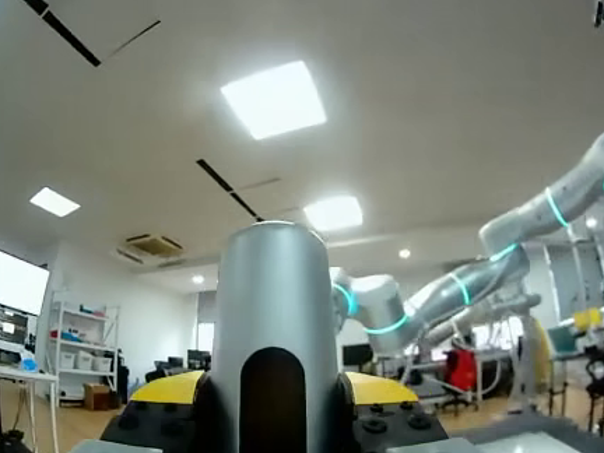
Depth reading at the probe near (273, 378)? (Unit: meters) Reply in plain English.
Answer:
The distance between the lens and the probe near (273, 378) is 0.08 m.
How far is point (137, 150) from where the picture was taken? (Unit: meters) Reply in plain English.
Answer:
The z-distance from the camera to point (137, 150) is 2.27 m.
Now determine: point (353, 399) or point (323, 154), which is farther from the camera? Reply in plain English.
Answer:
Given point (353, 399) and point (323, 154), the farther one from the lens is point (323, 154).
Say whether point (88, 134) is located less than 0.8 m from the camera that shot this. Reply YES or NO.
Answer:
NO
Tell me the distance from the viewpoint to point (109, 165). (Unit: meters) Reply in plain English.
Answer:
From where the picture was taken, point (109, 165) is about 2.37 m away.
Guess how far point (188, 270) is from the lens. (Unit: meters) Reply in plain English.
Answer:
The estimated depth of point (188, 270) from the camera is 4.76 m.
